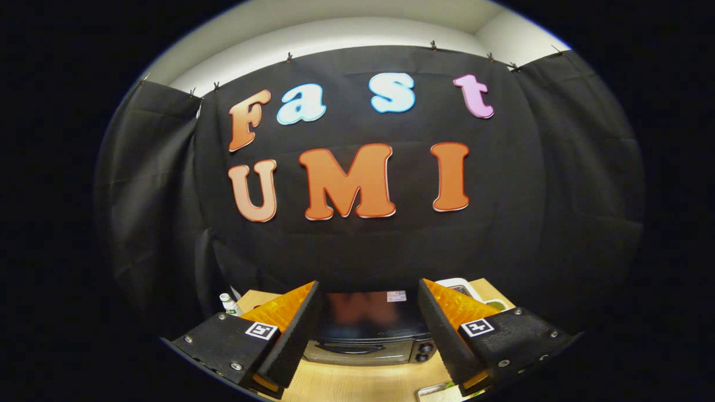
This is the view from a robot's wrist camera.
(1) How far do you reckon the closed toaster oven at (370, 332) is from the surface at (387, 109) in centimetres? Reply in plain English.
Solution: The estimated distance from the surface at (387, 109) to the closed toaster oven at (370, 332) is 80.2 centimeters.
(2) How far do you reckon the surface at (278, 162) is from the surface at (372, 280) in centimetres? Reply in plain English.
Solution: The estimated distance from the surface at (372, 280) to the surface at (278, 162) is 68.5 centimeters.
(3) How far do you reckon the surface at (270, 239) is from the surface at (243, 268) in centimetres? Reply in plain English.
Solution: The estimated distance from the surface at (243, 268) to the surface at (270, 239) is 32.4 centimeters.
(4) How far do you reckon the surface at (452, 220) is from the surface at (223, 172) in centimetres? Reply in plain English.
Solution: The estimated distance from the surface at (223, 172) to the surface at (452, 220) is 109.3 centimeters.
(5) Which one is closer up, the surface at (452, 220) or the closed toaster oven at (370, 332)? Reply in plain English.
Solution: Of the surface at (452, 220) and the closed toaster oven at (370, 332), the lower depth value goes to the closed toaster oven at (370, 332).
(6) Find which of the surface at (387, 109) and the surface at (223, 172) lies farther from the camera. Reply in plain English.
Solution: Comparing how far the surface at (387, 109) and the surface at (223, 172) are from the camera, the farther is the surface at (223, 172).
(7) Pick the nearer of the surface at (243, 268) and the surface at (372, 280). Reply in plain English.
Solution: Depth-wise, of the surface at (243, 268) and the surface at (372, 280), the nearer is the surface at (372, 280).
